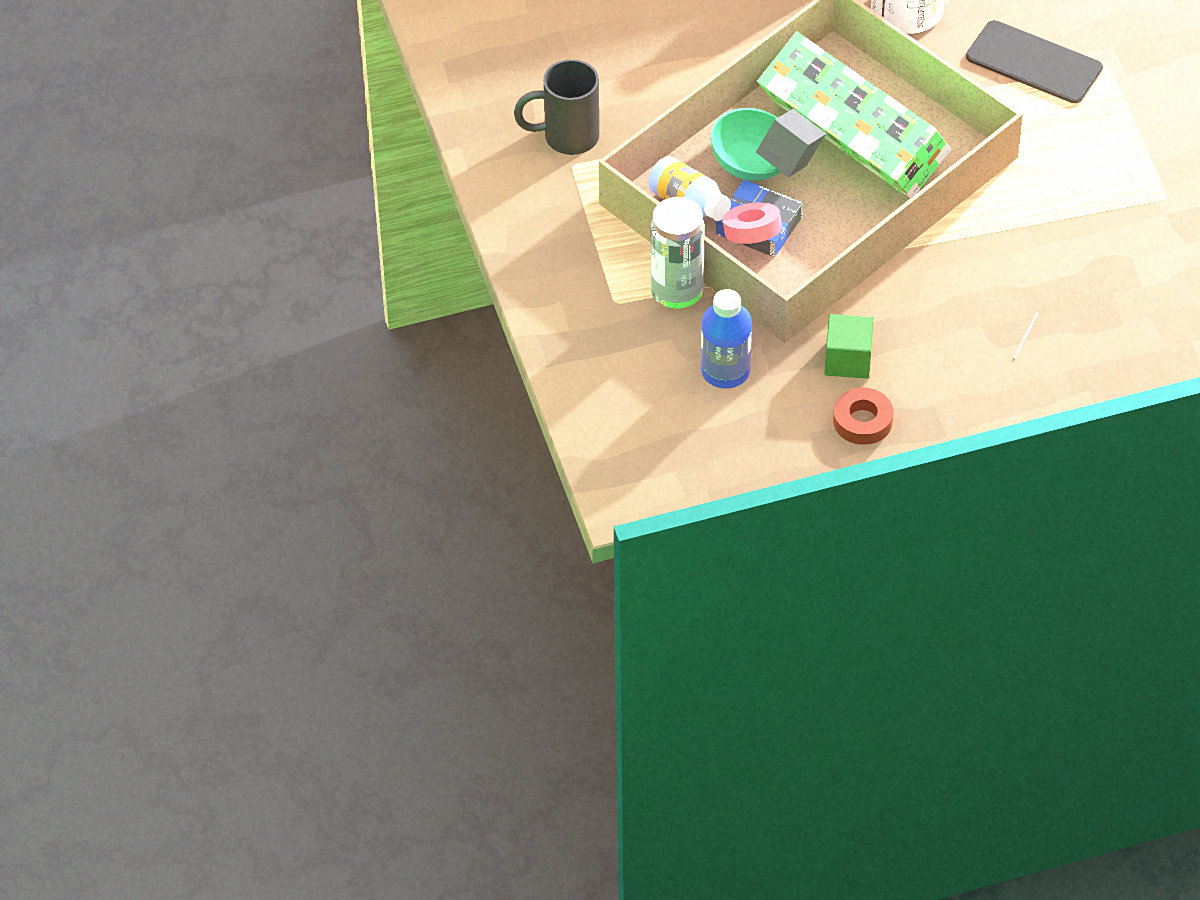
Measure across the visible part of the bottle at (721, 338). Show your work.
Actual span ~ 5.5 cm
Opposite edges: (701, 338), (750, 338)
Span in pixels = 750 - 701 = 49 px
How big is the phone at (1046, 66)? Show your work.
Actual span ~ 15.4 cm
Opposite edges: (976, 38), (1092, 84)
Span in pixels = sqrt((1092 - 976)**2 + (84 - 38)**2) = 125 px
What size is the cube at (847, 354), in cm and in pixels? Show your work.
Actual span ~ 6.8 cm
Opposite edges: (846, 376), (851, 316)
Span in pixels = sqrt((851 - 846)**2 + (376 - 316)**2) = 60 px
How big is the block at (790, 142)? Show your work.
Actual span ~ 6.5 cm
Opposite edges: (773, 165), (807, 120)
Span in pixels = sqrt((807 - 773)**2 + (165 - 120)**2) = 56 px
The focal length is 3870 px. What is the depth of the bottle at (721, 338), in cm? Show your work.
Distance from the camera = focal length * actual span / span in pixels = 3870 * 5.5 / 49 = 434.4 cm
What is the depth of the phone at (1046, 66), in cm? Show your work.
Distance from the camera = focal length * actual span / span in pixels = 3870 * 15.4 / 125 = 476.8 cm
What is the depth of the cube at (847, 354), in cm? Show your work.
Distance from the camera = focal length * actual span / span in pixels = 3870 * 6.8 / 60 = 438.6 cm
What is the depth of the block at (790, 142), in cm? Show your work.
Distance from the camera = focal length * actual span / span in pixels = 3870 * 6.5 / 56 = 449.2 cm
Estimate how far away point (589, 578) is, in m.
5.100
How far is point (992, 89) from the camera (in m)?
4.647
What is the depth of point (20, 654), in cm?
503.5
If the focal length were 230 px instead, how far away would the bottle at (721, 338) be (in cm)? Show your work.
Distance from the camera = focal length * actual span / span in pixels = 230 * 5.5 / 49 = 25.8 cm
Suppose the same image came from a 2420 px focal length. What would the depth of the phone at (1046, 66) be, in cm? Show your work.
Distance from the camera = focal length * actual span / span in pixels = 2420 * 15.4 / 125 = 298.1 cm
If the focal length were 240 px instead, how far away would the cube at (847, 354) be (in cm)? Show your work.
Distance from the camera = focal length * actual span / span in pixels = 240 * 6.8 / 60 = 27.2 cm
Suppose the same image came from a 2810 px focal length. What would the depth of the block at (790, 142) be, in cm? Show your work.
Distance from the camera = focal length * actual span / span in pixels = 2810 * 6.5 / 56 = 326.2 cm
